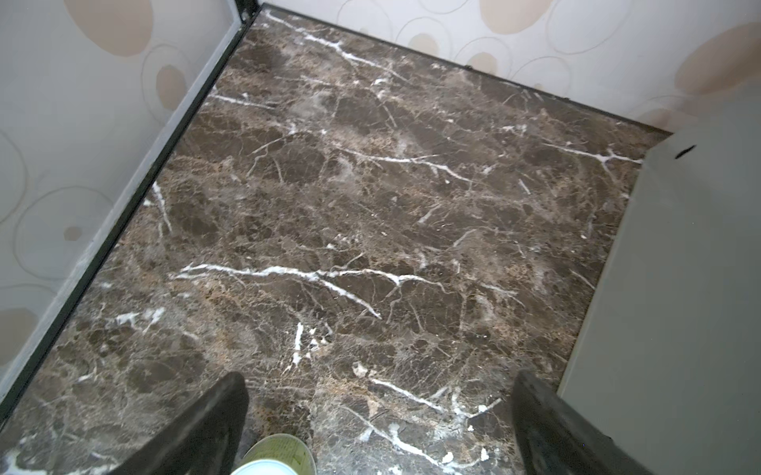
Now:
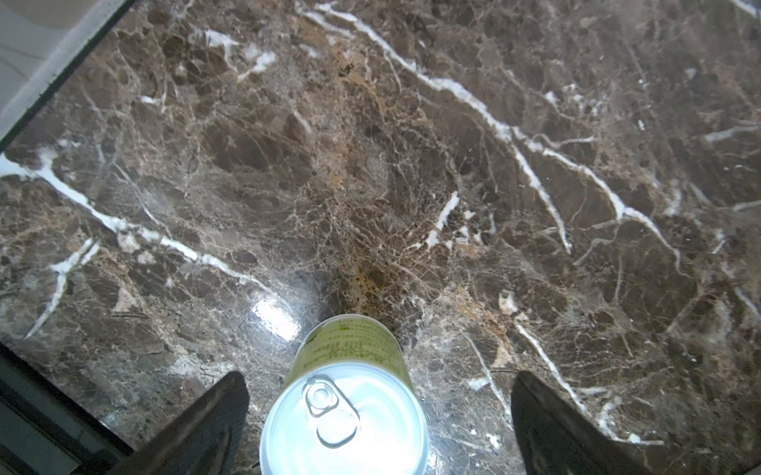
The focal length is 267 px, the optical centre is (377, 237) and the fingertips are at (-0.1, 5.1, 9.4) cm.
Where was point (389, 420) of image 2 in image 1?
out of view
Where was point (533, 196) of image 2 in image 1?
[345, 299]
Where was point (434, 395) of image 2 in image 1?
[341, 463]
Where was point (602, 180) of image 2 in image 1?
[378, 270]
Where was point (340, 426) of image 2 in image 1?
out of view
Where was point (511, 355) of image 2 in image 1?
[378, 401]
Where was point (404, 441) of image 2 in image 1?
out of view
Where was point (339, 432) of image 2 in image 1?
out of view
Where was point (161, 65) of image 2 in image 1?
[89, 352]
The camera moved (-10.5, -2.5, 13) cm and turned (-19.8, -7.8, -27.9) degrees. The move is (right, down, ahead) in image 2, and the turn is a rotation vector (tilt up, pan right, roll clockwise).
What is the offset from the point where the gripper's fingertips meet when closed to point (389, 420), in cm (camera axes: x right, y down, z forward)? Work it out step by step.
Same point in image 1: out of view, so can't triangulate
Estimated depth ≈ 12.0 cm
Right of the camera ≈ 0.5 cm
Down from the camera ≈ 7.7 cm
Offset = (right, down, depth) − fingertips = (0.5, 7.7, 12.0) − (-0.1, 5.1, 9.4) = (0.6, 2.6, 2.6) cm
Would the fingertips close on that exact spot? no
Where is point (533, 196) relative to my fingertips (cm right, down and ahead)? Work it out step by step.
Same point in image 1: (345, 299)
Lens distortion: small
Without the rotation = (345, 299) rotated by (19.8, 7.8, 27.9) degrees = (378, 196)
Parallax in x = 378 − 533 = -155 px
Pixels from centre = 378 − 377 = 1 px
Depth = (focal length × move right − pixels from centre × move ahead) ÷ parallax = (267 × (-10.5) − 1 × 13) ÷ (-155) = (-2803.5 − 13) ÷ (-155) = -2816.5 ÷ (-155) = 18.2 cm
Right of the camera ≈ 10.8 cm
Down from the camera ≈ -2.6 cm
Offset = (right, down, depth) − fingertips = (10.8, -2.6, 18.2) − (-0.1, 5.1, 9.4) = (10.9, -7.7, 8.8) cm
Would the fingertips close on that exact spot? no
